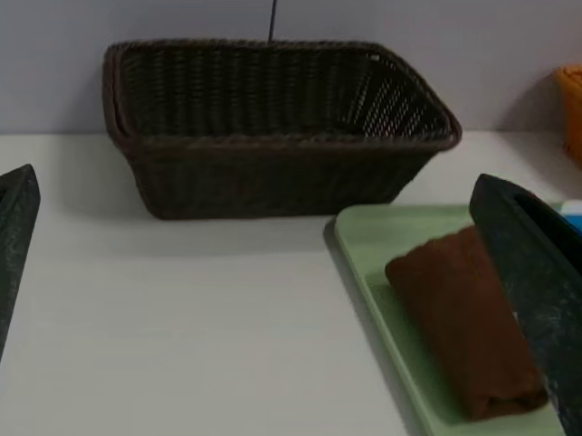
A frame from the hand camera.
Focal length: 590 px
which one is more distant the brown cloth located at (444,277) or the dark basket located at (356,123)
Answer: the dark basket
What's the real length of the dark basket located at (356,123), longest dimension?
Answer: 0.289 meters
